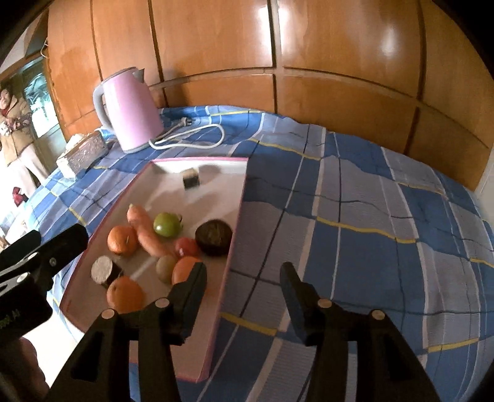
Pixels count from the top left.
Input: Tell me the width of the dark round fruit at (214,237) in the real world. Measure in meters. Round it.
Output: It's about 0.04 meters across.
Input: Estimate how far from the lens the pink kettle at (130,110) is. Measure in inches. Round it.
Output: Somewhere near 15 inches.
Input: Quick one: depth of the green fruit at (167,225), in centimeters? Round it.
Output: It's 21 centimeters away.
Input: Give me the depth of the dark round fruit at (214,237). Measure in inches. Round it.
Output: I'd say 8 inches.
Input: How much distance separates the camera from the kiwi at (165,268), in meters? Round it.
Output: About 0.17 meters from the camera.
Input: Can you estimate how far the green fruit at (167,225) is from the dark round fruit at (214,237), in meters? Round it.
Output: 0.06 meters or so.
